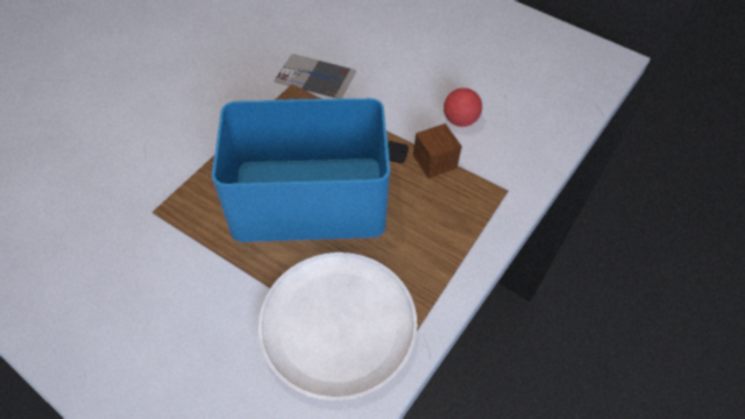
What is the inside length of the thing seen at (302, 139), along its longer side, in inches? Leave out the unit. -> 5.7
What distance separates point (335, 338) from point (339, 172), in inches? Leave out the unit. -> 7.1
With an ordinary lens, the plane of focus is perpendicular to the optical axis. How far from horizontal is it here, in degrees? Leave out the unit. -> 35
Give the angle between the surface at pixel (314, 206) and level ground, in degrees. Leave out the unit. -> 90
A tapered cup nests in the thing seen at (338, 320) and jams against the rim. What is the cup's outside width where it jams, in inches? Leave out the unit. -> 5.1
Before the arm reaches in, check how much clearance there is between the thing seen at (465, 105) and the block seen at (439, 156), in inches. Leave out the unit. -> 1.0
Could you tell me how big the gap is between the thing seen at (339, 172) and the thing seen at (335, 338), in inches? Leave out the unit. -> 0.9
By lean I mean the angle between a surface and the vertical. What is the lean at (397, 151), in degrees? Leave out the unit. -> 89
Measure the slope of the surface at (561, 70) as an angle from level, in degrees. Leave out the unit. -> 0
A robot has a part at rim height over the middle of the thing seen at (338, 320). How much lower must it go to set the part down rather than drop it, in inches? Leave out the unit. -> 0.3
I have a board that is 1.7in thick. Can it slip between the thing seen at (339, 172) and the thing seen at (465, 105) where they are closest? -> Yes.
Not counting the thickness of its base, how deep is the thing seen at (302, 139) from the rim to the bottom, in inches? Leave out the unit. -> 3.3
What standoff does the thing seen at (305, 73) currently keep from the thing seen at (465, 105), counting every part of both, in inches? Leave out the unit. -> 4.7
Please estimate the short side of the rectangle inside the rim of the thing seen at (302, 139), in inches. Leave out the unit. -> 3.7
